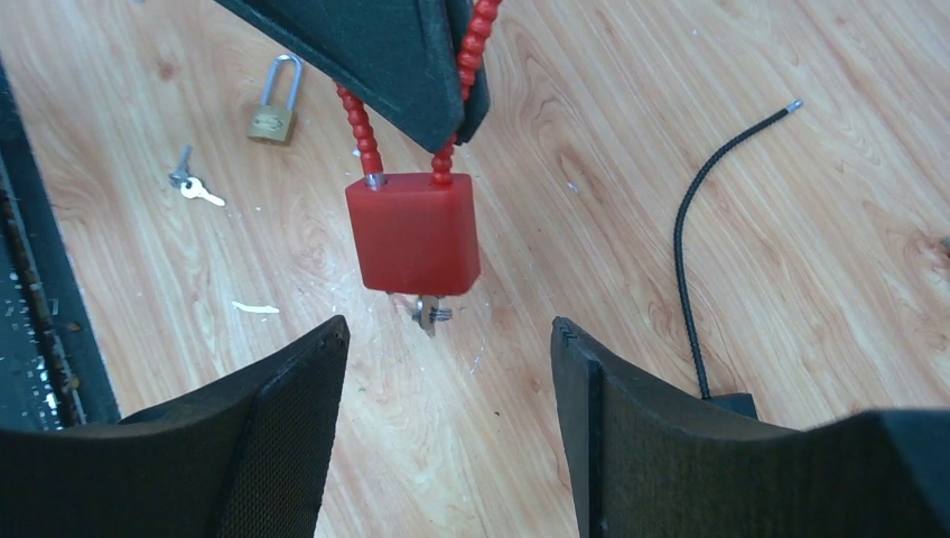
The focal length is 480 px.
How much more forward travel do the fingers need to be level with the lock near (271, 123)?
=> around 228 millimetres
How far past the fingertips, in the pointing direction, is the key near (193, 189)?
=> around 192 millimetres
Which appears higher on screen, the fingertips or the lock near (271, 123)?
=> the lock near (271, 123)
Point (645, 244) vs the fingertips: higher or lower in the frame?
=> higher
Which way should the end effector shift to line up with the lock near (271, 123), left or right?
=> left
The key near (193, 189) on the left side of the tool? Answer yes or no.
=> yes
